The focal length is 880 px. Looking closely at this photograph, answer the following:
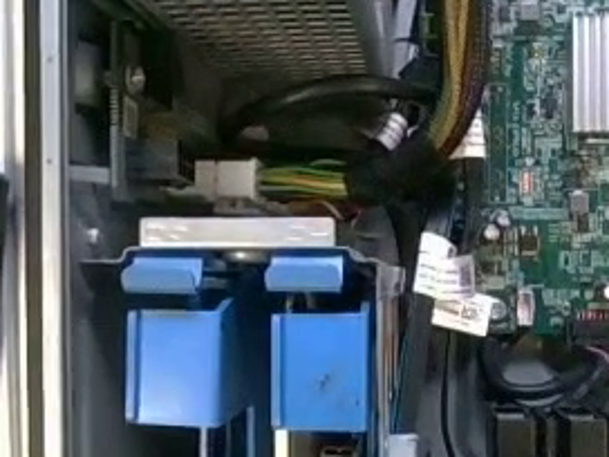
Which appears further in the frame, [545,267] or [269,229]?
[545,267]

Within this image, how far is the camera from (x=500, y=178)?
330mm

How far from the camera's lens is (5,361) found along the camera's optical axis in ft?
1.233

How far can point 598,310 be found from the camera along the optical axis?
1.045ft

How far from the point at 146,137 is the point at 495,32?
0.511ft

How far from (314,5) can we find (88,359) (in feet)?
0.331

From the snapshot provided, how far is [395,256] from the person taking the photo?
0.331 metres

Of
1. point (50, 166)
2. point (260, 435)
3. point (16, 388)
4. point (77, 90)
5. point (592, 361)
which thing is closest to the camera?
point (50, 166)

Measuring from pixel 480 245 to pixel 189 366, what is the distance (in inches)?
6.37

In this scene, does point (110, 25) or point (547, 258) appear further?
point (547, 258)

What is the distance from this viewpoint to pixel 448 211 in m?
0.280

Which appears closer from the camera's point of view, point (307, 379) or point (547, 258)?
point (307, 379)

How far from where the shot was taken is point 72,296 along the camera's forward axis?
20.2 centimetres

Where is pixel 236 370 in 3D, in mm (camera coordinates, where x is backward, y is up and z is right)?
(-212, -35, -16)

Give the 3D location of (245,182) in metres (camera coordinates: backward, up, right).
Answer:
(-0.256, 0.013, -0.017)

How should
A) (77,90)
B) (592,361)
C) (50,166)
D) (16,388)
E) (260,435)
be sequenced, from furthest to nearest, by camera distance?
(16,388), (592,361), (260,435), (77,90), (50,166)

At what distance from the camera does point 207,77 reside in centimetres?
26.5

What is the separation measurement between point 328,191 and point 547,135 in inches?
4.14

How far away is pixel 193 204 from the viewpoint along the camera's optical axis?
25.7 centimetres

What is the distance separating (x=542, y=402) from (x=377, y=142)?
0.115 metres

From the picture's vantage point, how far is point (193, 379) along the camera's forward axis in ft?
0.652

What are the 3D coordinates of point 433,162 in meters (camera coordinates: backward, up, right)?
(-0.266, 0.019, 0.039)

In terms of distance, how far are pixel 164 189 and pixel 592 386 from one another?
16.9cm
